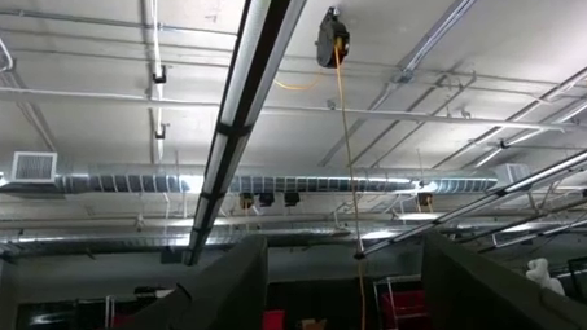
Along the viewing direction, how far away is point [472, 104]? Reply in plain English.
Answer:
Looking through the camera, point [472, 104] is about 3.63 m away.
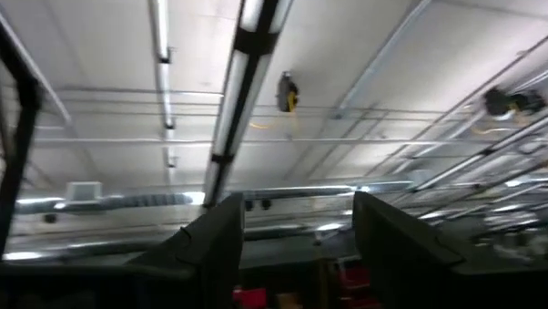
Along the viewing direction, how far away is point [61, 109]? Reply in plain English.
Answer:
Looking through the camera, point [61, 109] is about 2.53 m away.
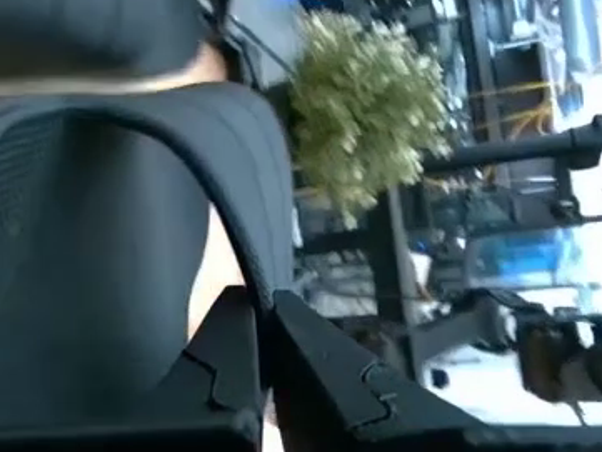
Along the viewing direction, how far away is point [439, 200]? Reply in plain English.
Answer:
Looking through the camera, point [439, 200] is about 1.15 m away.
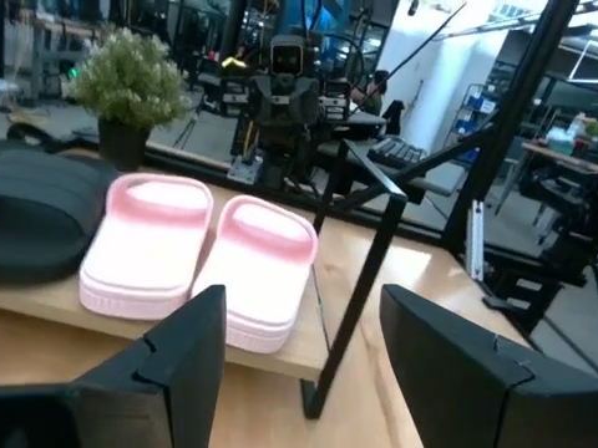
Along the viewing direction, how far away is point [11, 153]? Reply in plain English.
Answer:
Looking through the camera, point [11, 153] is about 0.31 m away.
